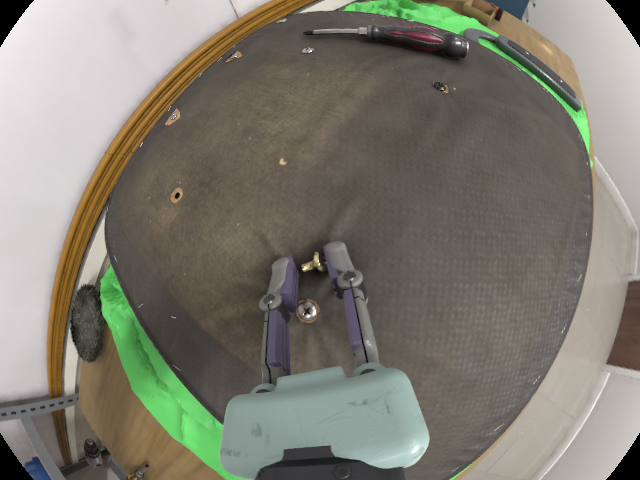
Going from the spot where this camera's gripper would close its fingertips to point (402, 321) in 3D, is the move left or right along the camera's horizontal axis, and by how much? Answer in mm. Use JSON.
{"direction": "right", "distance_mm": 58}

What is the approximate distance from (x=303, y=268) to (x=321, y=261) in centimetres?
1.4

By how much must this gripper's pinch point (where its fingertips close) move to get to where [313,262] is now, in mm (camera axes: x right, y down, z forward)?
(1, -6, 11)

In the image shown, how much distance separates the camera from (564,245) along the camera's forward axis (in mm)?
117

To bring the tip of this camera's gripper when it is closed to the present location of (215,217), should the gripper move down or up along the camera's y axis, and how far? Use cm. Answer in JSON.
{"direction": "up", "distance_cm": 3.8}

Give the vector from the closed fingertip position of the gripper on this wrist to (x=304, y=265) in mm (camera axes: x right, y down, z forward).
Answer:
(-5, -4, 14)

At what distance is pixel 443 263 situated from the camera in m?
0.135

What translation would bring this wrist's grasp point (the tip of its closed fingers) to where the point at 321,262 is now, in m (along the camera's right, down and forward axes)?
(0.006, -0.007, 0.007)

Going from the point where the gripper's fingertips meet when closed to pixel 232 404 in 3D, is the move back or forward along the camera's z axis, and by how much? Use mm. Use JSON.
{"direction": "back", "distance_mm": 79}

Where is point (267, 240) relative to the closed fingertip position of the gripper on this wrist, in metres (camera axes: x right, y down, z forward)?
(-0.031, -0.020, 0.023)

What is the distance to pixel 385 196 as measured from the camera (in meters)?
0.148

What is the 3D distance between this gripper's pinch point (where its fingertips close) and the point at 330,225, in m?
0.038

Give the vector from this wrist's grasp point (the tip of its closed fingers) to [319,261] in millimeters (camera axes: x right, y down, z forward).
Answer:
(4, -7, 6)

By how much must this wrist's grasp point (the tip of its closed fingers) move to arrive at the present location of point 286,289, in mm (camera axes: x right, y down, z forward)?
(-12, 5, -18)

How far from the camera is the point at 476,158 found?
0.145 m

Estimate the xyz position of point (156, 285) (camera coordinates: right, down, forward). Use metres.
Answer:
(-0.145, 0.040, 0.160)

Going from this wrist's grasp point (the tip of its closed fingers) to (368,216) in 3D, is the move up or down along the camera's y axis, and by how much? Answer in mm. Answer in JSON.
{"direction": "up", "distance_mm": 36}

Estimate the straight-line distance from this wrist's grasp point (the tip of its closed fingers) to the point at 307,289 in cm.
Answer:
1.9
